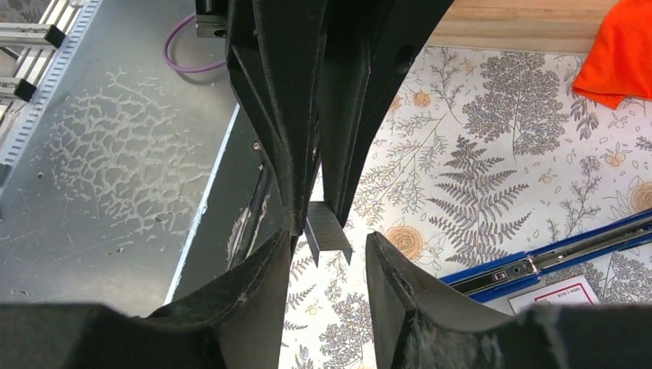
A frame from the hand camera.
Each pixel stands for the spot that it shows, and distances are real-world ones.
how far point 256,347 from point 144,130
They're about 53.5 centimeters apart.

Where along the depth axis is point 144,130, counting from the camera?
54.6 centimeters from the camera.

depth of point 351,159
The camera is 14.6 centimeters from point 351,159.

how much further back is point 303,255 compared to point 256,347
Estimated 34.5 centimeters.

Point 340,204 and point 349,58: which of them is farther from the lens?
I'd go with point 340,204.

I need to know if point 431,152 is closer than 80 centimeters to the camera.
Yes

